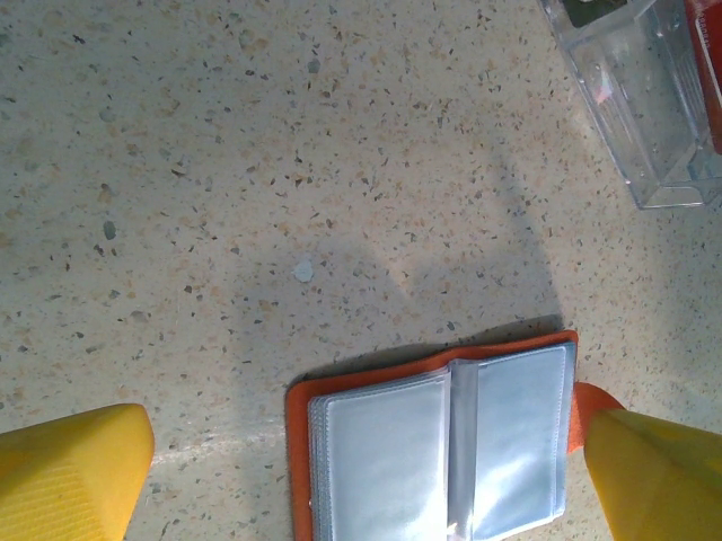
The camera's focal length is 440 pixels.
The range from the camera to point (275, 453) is 168 millimeters.
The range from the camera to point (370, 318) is 177 millimeters.
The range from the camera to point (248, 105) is 144 millimeters.
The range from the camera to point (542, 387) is 209 millimeters.
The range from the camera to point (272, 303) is 158 millimeters.
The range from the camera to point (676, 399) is 283 millimeters.
